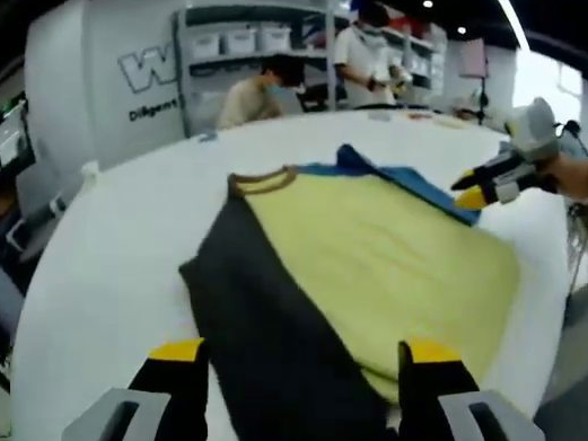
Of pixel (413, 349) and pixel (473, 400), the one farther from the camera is pixel (413, 349).
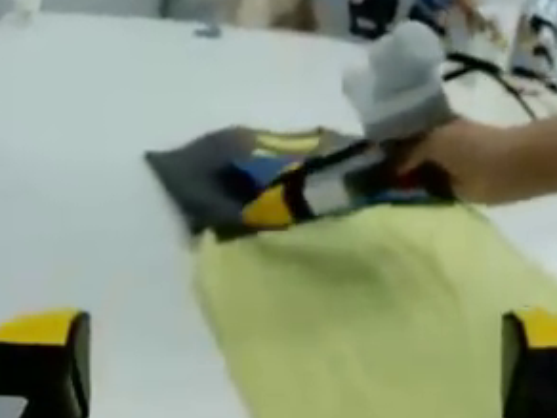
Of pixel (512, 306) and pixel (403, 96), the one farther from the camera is pixel (512, 306).
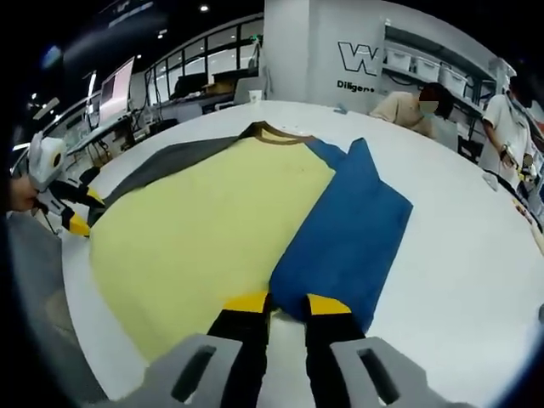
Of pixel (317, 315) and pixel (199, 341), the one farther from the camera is pixel (317, 315).
